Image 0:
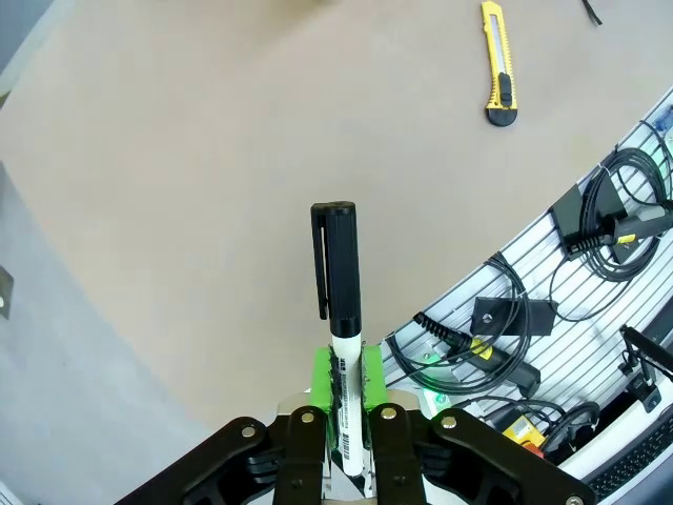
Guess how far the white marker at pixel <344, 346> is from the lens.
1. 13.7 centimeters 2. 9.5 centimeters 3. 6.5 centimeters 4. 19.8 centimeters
1
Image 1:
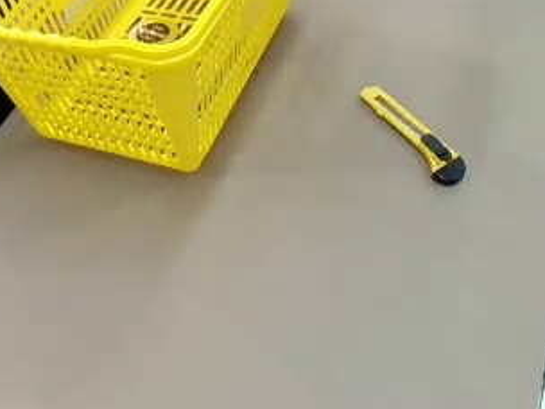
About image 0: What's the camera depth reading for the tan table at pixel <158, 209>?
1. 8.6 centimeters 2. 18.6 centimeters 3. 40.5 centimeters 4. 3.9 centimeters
3
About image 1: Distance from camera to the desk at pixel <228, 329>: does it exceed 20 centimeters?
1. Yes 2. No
1
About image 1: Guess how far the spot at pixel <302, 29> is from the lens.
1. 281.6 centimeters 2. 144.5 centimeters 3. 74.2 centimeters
3
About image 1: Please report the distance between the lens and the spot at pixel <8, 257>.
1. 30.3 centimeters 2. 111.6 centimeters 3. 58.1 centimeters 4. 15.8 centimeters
3
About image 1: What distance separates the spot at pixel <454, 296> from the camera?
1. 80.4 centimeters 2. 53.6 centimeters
2
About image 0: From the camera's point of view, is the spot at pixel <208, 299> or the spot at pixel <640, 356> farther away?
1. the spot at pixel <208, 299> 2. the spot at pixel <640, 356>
2
